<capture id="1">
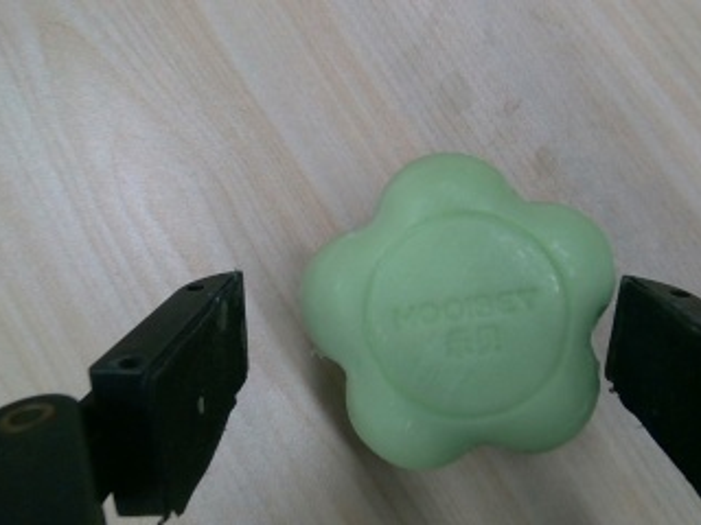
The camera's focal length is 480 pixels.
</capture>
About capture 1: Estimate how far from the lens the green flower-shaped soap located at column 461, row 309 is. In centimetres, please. 8.9cm
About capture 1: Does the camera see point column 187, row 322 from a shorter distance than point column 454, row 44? Yep
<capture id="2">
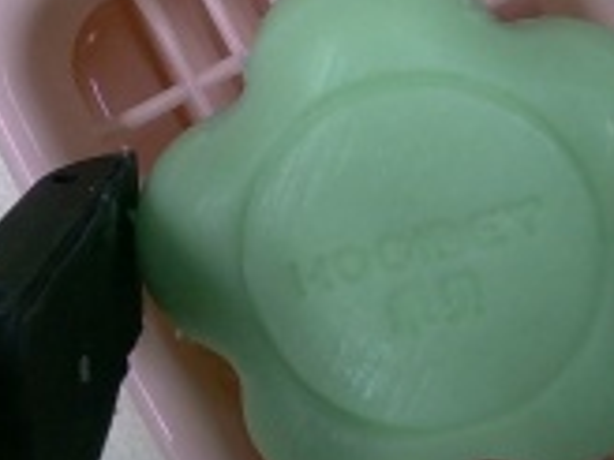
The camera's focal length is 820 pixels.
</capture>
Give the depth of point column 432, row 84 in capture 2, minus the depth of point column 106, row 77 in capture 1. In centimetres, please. -4.8cm
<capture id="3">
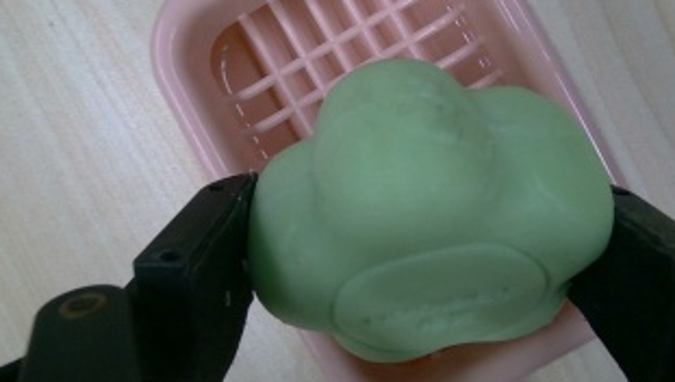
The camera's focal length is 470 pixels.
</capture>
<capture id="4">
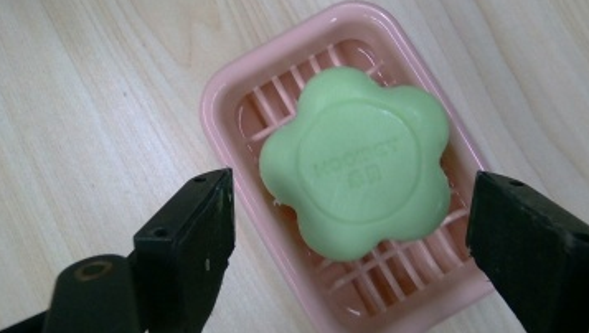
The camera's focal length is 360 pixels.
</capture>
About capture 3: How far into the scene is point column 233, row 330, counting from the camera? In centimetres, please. 8.3cm
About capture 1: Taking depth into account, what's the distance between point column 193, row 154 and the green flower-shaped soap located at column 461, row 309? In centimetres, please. 8.4cm
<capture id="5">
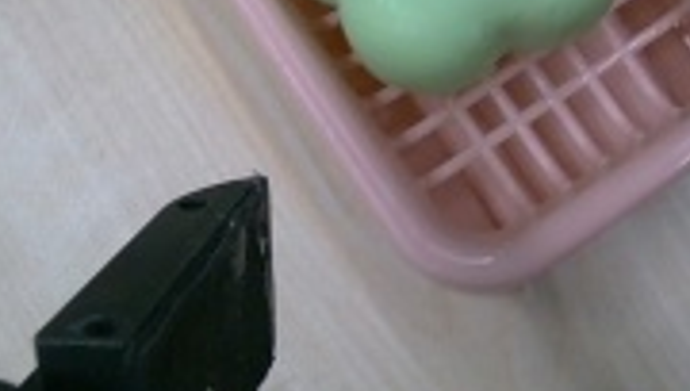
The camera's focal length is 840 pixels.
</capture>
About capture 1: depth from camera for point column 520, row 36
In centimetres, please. 12.5cm
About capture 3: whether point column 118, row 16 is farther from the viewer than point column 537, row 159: Yep
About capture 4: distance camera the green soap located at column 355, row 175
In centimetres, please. 11.0cm
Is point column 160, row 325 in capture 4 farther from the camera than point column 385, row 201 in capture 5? Nope
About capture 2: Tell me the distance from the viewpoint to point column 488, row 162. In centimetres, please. 8.5cm
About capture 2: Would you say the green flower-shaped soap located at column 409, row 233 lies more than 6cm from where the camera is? Yep
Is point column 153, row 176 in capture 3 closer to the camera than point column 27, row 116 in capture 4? Yep
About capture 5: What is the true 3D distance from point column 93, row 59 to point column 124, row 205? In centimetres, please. 3.4cm
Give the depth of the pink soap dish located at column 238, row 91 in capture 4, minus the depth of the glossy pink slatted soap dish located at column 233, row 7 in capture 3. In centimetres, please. 2.4cm
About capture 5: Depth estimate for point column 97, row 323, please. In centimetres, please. 7.1cm
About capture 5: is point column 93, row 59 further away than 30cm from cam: Nope
